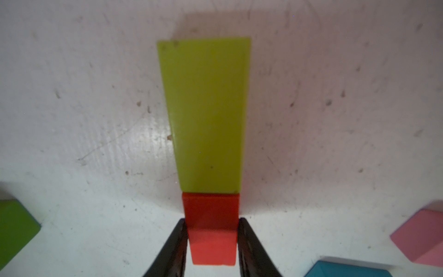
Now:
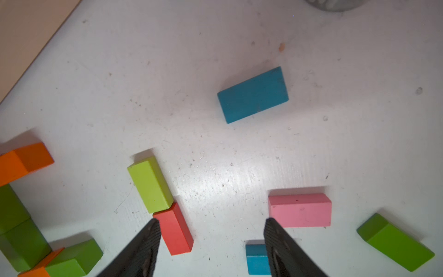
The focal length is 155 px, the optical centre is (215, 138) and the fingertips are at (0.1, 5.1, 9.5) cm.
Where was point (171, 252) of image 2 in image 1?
[197, 261]
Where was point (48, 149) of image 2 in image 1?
out of view
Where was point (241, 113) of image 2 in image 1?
out of view
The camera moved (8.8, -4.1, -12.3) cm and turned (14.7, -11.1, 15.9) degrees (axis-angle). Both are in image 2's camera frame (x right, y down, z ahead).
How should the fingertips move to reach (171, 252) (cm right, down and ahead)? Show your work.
In image 1: (197, 261)
Lens distortion: small
Corrected for the turn = (197, 261) rotated by (-14.7, 11.1, -15.9) degrees = (279, 344)
Shift in x = 279 - 171 = 108 px
Pixels from centre = 279 - 215 = 64 px
Depth = (focal length * move right - pixels from centre * move ahead) / shift = (155 * 8.8 - 64 * (-12.3)) / 108 = (1364 - (-787.2)) / 108 = 2151.2 / 108 = 19.9 cm
Right of the camera ≈ -5.5 cm
Down from the camera ≈ 13.7 cm
Offset = (right, down, depth) - fingertips = (-5.5, 13.7, 19.9) - (0.1, 5.1, 9.5) = (-5.6, 8.6, 10.4) cm
Between the fingers? no
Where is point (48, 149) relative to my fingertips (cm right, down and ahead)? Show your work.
In image 1: out of view, so can't triangulate
Depth by eye ≈ 20.2 cm
Right of the camera = (x - centre x) * depth / focal length = (48 - 215) * 20.2 / 155 = -21.8 cm
Down from the camera = (y - centre y) * depth / focal length = (149 - 138) * 20.2 / 155 = 1.4 cm
Offset = (right, down, depth) - fingertips = (-21.8, 1.4, 20.2) - (0.1, 5.1, 9.5) = (-21.9, -3.7, 10.7) cm
Between the fingers? no
